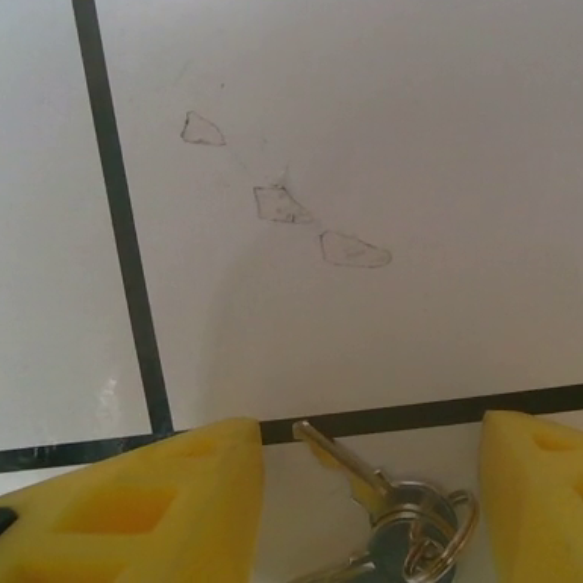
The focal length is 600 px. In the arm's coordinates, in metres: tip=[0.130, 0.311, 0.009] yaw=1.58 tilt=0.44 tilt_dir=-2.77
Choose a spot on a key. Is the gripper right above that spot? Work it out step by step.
Key: pixel (336, 461)
Going straight down, the gripper lands at: (373, 440)
Error right in the picture ≈ -0.006 m
Error up in the picture ≈ -0.004 m
Picture right, in the arm's axes = (cos(yaw), sin(yaw)) = (cos(1.58), sin(1.58)) = (-0.009, 1.000)
Picture up, in the arm's axes = (-sin(yaw), cos(yaw)) = (-1.000, -0.009)
Move = error right × picture right + error up × picture up = -0.006 × (-0.009, 1.000) + (-0.004) × (-1.000, -0.009) = (0.004, -0.006) m
Goal = tip + move = (0.130, 0.311) + (0.004, -0.006) = (0.134, 0.305) m
Distance to move = √(0.004² + (-0.006)²) = 0.007 m
Lined up (within 0.02 m)? 0.007 < 0.02, so yes
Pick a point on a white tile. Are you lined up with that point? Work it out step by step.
White tile: pixel (405, 84)
Going straight down, the gripper lands at: (373, 440)
Error right in the picture ≈ 0.006 m
Error up in the picture ≈ 0.056 m
Picture right, in the arm's axes = (cos(yaw), sin(yaw)) = (cos(1.58), sin(1.58)) = (-0.009, 1.000)
Picture up, in the arm's axes = (-sin(yaw), cos(yaw)) = (-1.000, -0.009)
Move = error right × picture right + error up × picture up = 0.006 × (-0.009, 1.000) + 0.056 × (-1.000, -0.009) = (-0.056, 0.005) m
Goal = tip + move = (0.130, 0.311) + (-0.056, 0.005) = (0.074, 0.316) m
Distance to move = √((-0.056)² + 0.005²) = 0.056 m
Lined up (within 0.02 m)? 0.056 ≥ 0.02, so no
